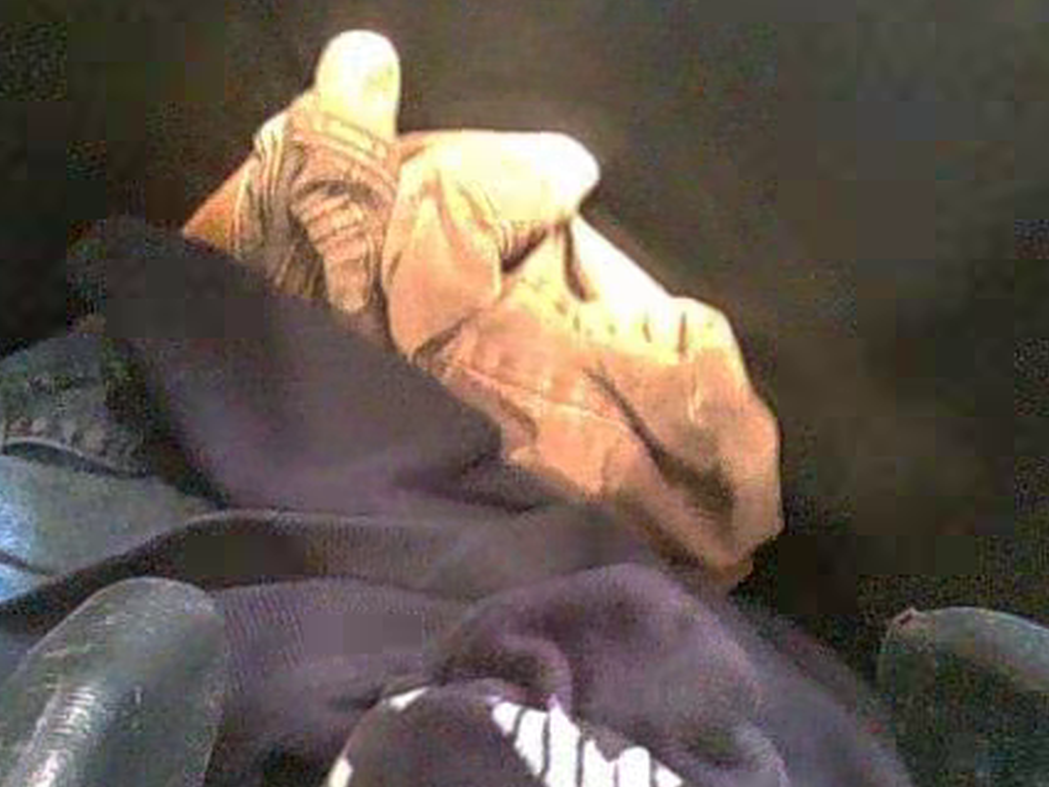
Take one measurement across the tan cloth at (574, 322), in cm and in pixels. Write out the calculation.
True size: about 16.3 cm
Edge pixels: (280, 116), (775, 463)
Size in the image = sqrt((775 - 280)^2 + (463 - 116)^2) = 605 px
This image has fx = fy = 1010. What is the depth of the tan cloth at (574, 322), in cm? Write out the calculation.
Distance from the camera = focal length * true size / size in the image = 1010 * 16.3 / 605 = 27.2 cm
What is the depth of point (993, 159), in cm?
20.4
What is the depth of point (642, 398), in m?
0.28
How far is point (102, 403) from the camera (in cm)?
29.5
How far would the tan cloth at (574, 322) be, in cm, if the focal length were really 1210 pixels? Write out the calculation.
Distance from the camera = focal length * true size / size in the image = 1210 * 16.3 / 605 = 32.6 cm
